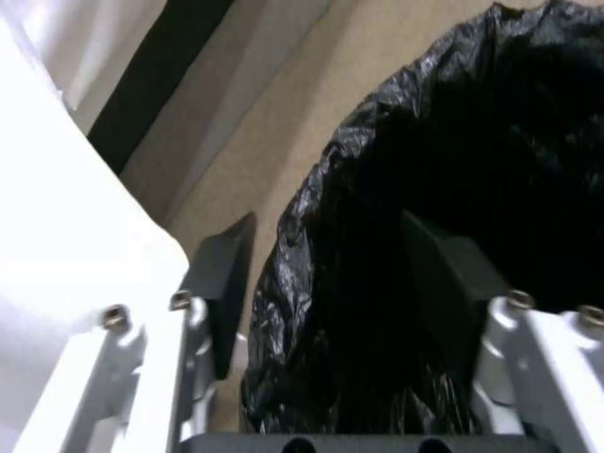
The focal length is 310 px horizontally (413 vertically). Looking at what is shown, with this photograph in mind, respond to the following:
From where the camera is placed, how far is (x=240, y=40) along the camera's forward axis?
49.1cm

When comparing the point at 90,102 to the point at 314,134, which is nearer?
the point at 90,102

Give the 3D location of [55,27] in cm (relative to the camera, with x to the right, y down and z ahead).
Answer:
(-14.5, -8.8, 17.8)

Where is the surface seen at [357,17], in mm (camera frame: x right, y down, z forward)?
(105, -314, 611)

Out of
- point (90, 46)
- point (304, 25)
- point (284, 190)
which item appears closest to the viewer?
point (90, 46)

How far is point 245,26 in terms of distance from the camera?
1.589ft

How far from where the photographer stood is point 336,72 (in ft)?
1.83

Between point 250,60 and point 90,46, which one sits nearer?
point 90,46

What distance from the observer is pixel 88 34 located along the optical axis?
0.20 meters

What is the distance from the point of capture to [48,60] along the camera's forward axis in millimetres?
181

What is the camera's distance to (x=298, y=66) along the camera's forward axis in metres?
0.59

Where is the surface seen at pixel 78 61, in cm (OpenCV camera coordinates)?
(-14.7, -8.1, 19.8)

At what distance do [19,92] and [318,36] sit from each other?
56.3 cm

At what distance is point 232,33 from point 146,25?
25.4 cm

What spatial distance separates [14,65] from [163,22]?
0.634 feet

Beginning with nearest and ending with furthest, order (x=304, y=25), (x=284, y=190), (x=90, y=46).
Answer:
(x=90, y=46), (x=284, y=190), (x=304, y=25)

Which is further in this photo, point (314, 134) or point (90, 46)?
point (314, 134)

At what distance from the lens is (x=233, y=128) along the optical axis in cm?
55.3

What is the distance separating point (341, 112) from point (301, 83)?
3.88 inches

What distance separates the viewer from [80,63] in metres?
0.20

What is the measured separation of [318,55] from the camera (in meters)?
0.59

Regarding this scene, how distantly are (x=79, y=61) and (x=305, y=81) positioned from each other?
41.4cm

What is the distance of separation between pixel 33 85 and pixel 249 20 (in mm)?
410
